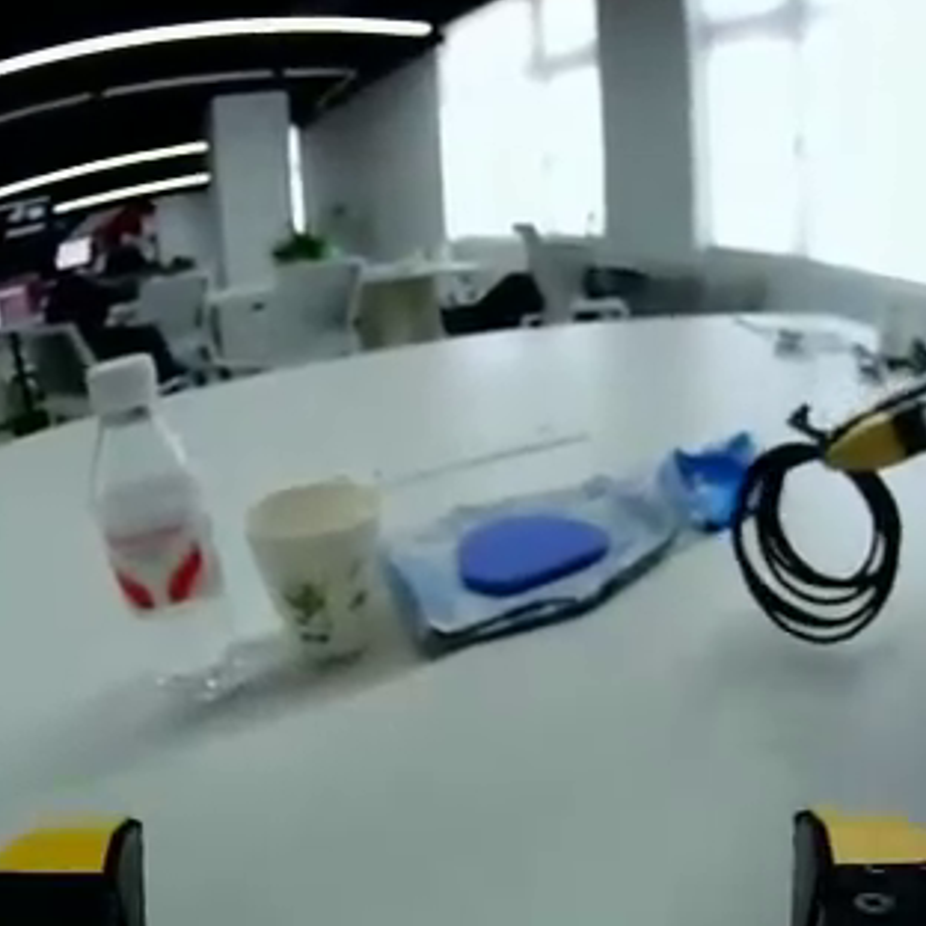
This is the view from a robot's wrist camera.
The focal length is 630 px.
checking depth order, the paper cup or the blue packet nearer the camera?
It looks like the paper cup is nearer.

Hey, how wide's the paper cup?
That'd be about 6.0 centimeters.

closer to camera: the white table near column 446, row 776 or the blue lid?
The nearer one is the white table.

